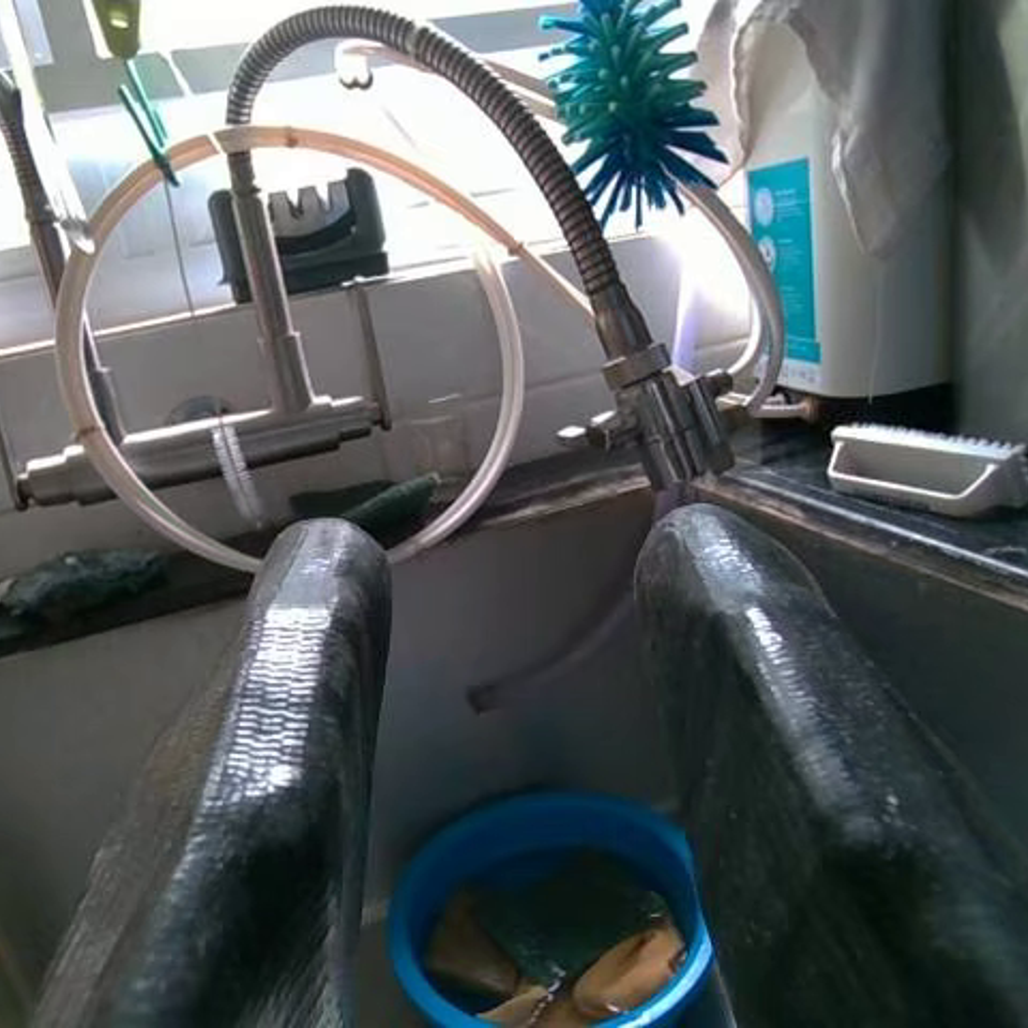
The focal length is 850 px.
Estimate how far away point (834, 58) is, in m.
0.368
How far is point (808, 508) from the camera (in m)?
0.373
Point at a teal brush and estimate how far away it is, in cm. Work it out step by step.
Pixel: (624, 95)
Endpoints: (566, 126), (703, 83)
Size in pixels = sqrt((703 - 566)**2 + (126 - 83)**2) = 144 px
Actual size ~ 5.1 cm
Depth = focal length * actual size / size in pixels = 850 * 5.1 / 144 = 30.1 cm
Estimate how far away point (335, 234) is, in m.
0.462
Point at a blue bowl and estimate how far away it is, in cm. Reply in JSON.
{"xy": [538, 825], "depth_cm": 46.9}
